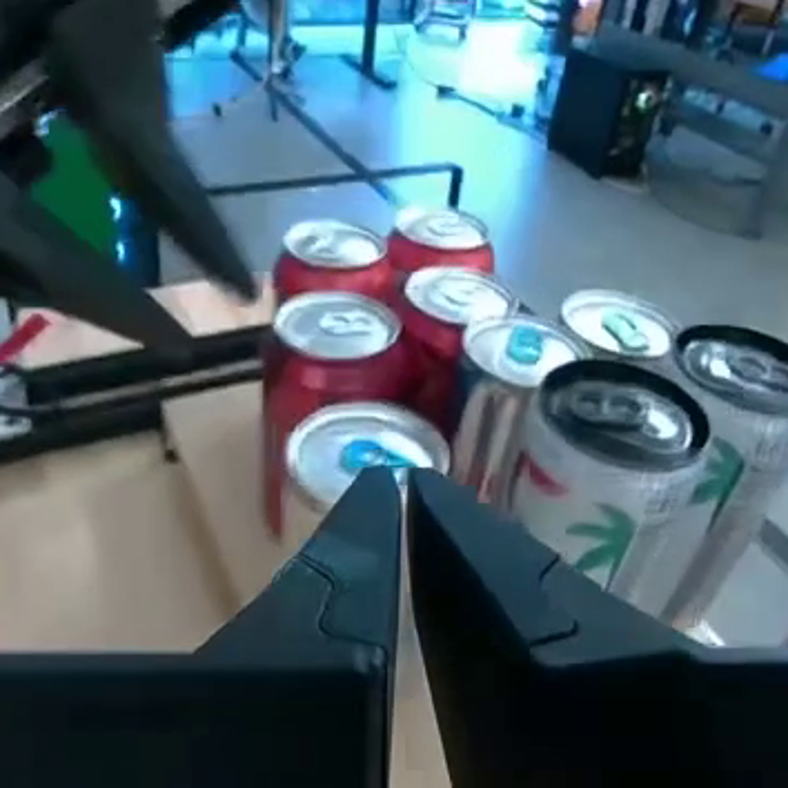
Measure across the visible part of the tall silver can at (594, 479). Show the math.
True size ≈ 5.0 cm
Edges: (517, 463), (685, 498)
Apparent size = sqrt((685 - 517)^2 + (498 - 463)^2) = 172 px
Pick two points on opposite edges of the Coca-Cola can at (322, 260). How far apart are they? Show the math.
True size ≈ 5.7 cm
Edges: (276, 261), (387, 259)
Apparent size = sqrt((387 - 276)^2 + (261 - 259)^2) = 111 px
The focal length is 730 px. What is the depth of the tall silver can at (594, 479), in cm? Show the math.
Depth = focal length * true size / apparent size = 730 * 5.0 / 172 = 21.2 cm
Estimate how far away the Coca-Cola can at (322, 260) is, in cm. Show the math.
Depth = focal length * true size / apparent size = 730 * 5.7 / 111 = 37.5 cm
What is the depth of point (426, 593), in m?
0.089
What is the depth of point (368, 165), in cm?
326.5
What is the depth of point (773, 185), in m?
2.823
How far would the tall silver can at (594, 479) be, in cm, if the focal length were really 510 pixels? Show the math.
Depth = focal length * true size / apparent size = 510 * 5.0 / 172 = 14.8 cm
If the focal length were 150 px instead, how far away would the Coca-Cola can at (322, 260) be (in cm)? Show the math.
Depth = focal length * true size / apparent size = 150 * 5.7 / 111 = 7.7 cm
